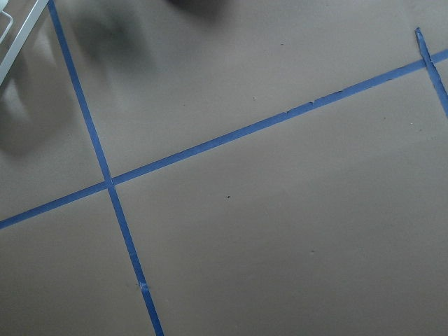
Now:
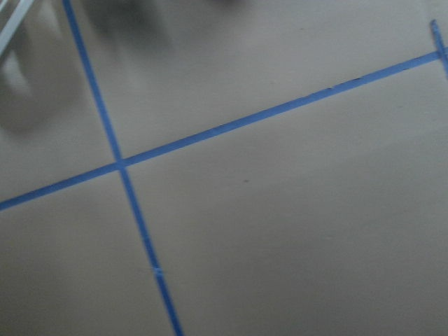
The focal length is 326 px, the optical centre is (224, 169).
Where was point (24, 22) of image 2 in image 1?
[22, 51]
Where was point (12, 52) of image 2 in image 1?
[11, 80]
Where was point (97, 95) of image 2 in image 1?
[88, 117]
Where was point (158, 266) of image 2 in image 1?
[144, 281]
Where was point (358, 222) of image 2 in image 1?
[344, 238]
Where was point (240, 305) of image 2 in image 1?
[226, 322]
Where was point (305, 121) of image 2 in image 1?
[287, 136]
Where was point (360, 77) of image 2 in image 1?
[342, 90]
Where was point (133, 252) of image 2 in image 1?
[121, 268]
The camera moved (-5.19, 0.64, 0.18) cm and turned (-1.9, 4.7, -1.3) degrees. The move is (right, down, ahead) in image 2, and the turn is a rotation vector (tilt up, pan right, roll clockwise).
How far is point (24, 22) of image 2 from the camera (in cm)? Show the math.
Match in image 1: (22, 51)
Lens distortion: small
With the camera's turn undone = (22, 51) rotated by (1.9, -4.7, 1.3) degrees = (-17, 26)
Disparity in x = -17 - 24 = -41 px
Pixels from centre = -17 - 224 = -241 px
Depth = (focal length * move right - pixels from centre * move ahead) / disparity = (326 * (-5.19) - (-241) * 0.18) / (-41) = (-1691.94 - (-43.38)) / (-41) = -1648.56 / (-41) = 40.2 cm
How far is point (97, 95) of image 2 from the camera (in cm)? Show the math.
Match in image 1: (88, 117)
Lens distortion: small
With the camera's turn undone = (88, 117) rotated by (1.9, -4.7, 1.3) degrees = (56, 100)
Disparity in x = 56 - 97 = -41 px
Pixels from centre = 56 - 224 = -168 px
Depth = (focal length * move right - pixels from centre * move ahead) / disparity = (326 * (-5.19) - (-168) * 0.18) / (-41) = (-1691.94 - (-30.24)) / (-41) = -1661.7 / (-41) = 40.5 cm
